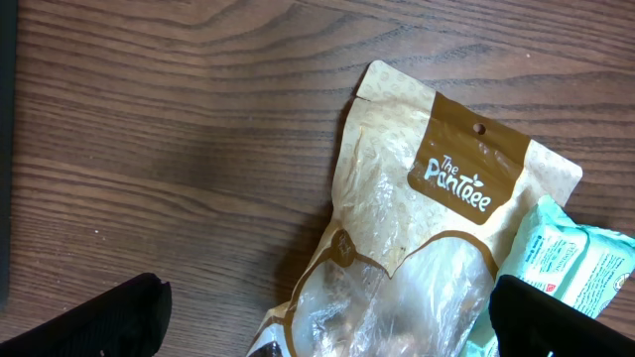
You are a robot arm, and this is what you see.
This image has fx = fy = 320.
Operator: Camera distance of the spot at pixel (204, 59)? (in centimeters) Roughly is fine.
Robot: About 20 centimeters.
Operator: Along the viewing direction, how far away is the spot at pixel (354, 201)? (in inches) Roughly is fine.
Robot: About 7 inches.
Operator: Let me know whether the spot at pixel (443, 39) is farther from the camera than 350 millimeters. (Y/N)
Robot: N.
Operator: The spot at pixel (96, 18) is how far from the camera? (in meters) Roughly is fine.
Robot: About 0.19 meters.
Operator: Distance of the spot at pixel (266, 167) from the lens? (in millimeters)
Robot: About 208 millimeters.
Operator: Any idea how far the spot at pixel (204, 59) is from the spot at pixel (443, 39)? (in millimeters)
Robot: About 145 millimeters.
